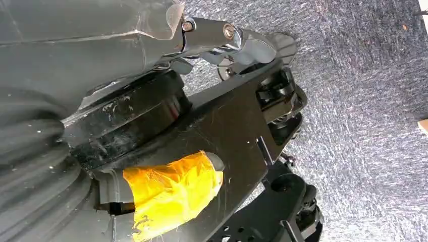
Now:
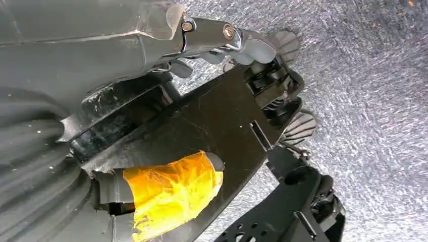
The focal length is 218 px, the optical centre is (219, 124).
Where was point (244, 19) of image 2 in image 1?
[245, 16]
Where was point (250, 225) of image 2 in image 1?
[237, 229]
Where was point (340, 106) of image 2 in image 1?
[325, 114]
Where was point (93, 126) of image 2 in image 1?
[104, 136]
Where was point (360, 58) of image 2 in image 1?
[350, 71]
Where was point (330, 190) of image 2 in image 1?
[313, 200]
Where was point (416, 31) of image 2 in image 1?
[404, 54]
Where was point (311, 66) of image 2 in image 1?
[304, 72]
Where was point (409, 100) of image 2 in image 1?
[387, 117]
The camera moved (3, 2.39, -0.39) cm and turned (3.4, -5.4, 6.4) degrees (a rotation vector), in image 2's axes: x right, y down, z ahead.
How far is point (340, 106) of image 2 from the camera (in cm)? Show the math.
Same point in image 1: (325, 114)
Lens distortion: small
With the camera's turn undone = (325, 114) rotated by (-3.4, 5.4, -6.4) degrees = (350, 113)
Parallax in x = 350 − 340 = 10 px
Pixels from centre = 350 − 219 = 131 px
Depth = (focal length × move right − pixels from centre × move ahead) ÷ parallax = (218 × 3 − 131 × (-0.39)) ÷ 10 = (654 − (-51.09)) ÷ 10 = 705.09 ÷ 10 = 70.5 cm
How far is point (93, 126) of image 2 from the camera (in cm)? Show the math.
Same point in image 1: (104, 136)
Lens distortion: small
With the camera's turn undone = (104, 136) rotated by (-3.4, 5.4, -6.4) degrees = (131, 159)
Parallax in x = 131 − 93 = 38 px
Pixels from centre = 131 − 219 = -88 px
Depth = (focal length × move right − pixels from centre × move ahead) ÷ parallax = (218 × 3 − (-88) × (-0.39)) ÷ 38 = (654 − 34.32) ÷ 38 = 619.68 ÷ 38 = 16.3 cm
